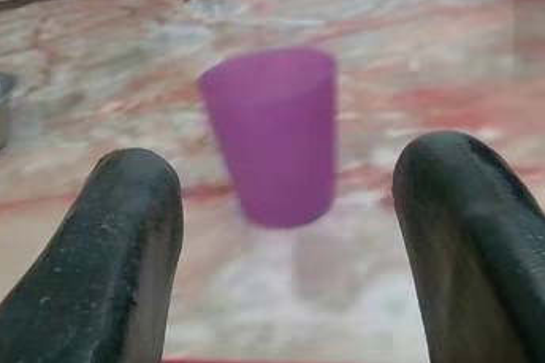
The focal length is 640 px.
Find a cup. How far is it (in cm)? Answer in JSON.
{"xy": [273, 137], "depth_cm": 31.7}
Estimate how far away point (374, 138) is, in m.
0.43
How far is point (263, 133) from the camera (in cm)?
31.6
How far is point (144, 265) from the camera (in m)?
0.07
